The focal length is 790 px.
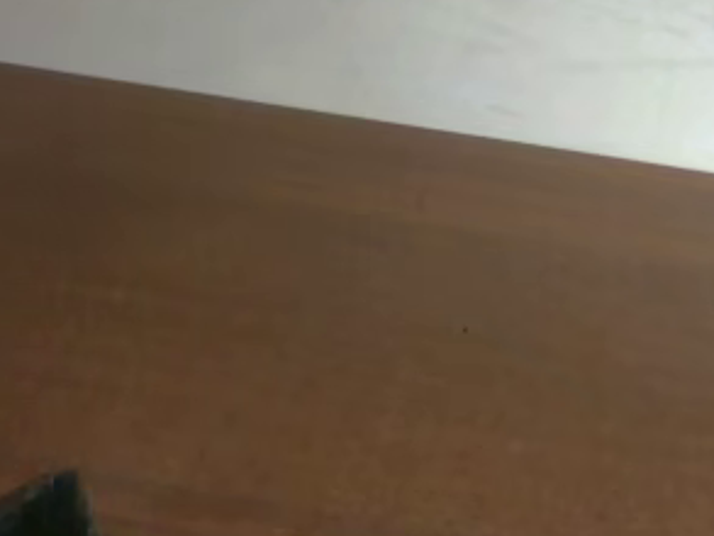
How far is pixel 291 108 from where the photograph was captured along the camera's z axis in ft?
2.150

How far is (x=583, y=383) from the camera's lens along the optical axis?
37.8 cm

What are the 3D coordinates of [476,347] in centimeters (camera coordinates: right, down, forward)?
(6.2, 4.0, 40.1)

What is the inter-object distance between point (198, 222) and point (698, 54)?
1.215 feet

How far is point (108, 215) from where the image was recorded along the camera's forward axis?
0.501 meters

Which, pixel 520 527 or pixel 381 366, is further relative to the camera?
pixel 381 366

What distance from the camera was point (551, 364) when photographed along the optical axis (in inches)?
15.38

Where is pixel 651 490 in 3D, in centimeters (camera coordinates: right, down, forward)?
(12.4, 9.4, 32.1)

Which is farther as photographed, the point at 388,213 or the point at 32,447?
the point at 388,213

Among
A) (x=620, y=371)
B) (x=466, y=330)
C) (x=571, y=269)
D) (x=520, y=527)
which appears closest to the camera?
(x=520, y=527)

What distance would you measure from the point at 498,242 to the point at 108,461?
0.841 feet

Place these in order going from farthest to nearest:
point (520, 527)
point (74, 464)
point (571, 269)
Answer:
point (571, 269) > point (74, 464) > point (520, 527)

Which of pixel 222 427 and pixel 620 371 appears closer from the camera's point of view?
pixel 222 427

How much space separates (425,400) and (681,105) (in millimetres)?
346

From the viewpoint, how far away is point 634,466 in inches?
13.09

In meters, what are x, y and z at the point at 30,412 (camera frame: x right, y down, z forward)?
(-0.135, 0.060, 0.361)

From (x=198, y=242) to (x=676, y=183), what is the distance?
1.127 feet

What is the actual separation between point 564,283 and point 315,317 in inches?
5.70

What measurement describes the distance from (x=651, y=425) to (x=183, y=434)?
8.14 inches

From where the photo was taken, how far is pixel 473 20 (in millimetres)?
581

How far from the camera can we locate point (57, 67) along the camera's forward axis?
0.703 m

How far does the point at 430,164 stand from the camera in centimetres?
57.7

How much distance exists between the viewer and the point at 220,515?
1.034 feet
